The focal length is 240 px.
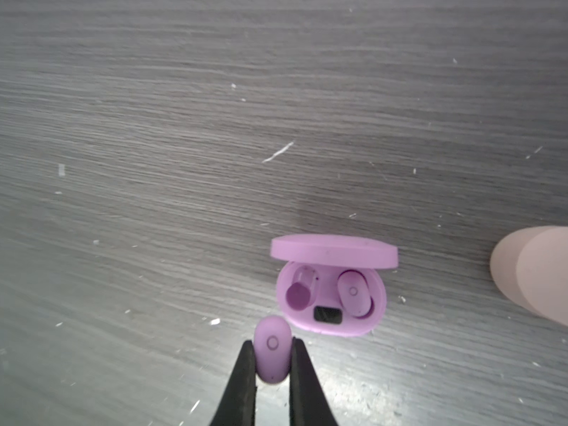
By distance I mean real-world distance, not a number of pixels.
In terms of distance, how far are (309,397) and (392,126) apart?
5.51 inches

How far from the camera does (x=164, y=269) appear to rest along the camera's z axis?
0.17 m

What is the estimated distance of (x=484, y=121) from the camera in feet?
0.46

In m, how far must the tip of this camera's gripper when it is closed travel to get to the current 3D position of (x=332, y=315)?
0.05

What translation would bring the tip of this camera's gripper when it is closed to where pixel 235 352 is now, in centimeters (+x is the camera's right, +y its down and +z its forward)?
(-2.8, 3.7, 6.6)

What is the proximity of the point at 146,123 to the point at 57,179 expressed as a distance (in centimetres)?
9.4

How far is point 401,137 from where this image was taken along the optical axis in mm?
147

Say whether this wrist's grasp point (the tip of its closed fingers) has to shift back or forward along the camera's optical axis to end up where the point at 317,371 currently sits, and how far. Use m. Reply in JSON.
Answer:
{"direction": "forward", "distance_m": 0.055}

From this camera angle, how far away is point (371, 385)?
143 mm

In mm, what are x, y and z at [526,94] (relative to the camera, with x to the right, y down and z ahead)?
(132, -61, 137)

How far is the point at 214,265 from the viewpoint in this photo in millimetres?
165

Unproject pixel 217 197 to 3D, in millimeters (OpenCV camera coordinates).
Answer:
(-47, -10, 167)

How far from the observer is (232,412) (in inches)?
2.38

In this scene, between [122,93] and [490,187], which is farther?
[122,93]

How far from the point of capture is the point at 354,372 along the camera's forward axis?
14.5cm

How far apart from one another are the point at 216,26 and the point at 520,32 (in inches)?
7.36

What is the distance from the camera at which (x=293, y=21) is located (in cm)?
16.3

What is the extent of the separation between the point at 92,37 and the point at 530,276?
0.33 metres

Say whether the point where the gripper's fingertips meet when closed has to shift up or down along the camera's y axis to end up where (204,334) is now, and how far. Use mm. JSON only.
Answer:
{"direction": "down", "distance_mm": 28}

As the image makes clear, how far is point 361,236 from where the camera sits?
14.8 centimetres

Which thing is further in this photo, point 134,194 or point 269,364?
point 134,194

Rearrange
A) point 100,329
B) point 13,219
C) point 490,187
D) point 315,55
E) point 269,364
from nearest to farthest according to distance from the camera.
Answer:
point 269,364 → point 490,187 → point 315,55 → point 100,329 → point 13,219

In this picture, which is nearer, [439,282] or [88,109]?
[439,282]

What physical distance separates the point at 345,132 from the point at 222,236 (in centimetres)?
10.3

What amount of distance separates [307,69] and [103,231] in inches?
7.49

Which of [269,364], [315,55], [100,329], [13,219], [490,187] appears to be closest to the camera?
[269,364]

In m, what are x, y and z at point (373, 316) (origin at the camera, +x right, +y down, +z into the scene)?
(0.047, 0.051, 0.127)
